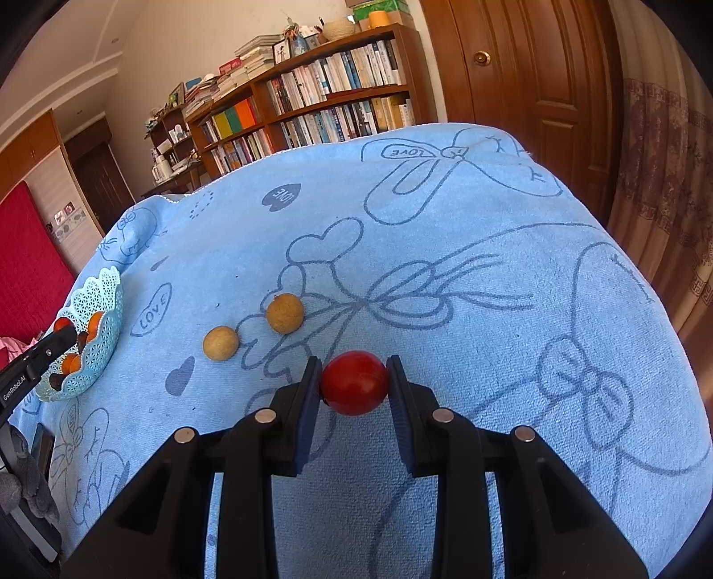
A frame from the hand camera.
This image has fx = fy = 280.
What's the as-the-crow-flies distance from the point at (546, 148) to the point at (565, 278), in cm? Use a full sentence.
Taking depth into account, the point at (546, 148) and the point at (565, 278) are 112.2 centimetres apart.
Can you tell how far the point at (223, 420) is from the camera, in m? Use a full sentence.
Relative to the camera, the point at (223, 420) sits at a depth of 0.150 metres.
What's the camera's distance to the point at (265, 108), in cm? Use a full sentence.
The point at (265, 108) appears at a camera distance of 116.3 centimetres.
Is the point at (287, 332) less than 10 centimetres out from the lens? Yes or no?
no
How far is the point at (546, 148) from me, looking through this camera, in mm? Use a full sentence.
Relative to the camera, the point at (546, 148) sits at a depth of 828 millimetres.
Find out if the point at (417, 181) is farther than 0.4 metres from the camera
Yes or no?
no
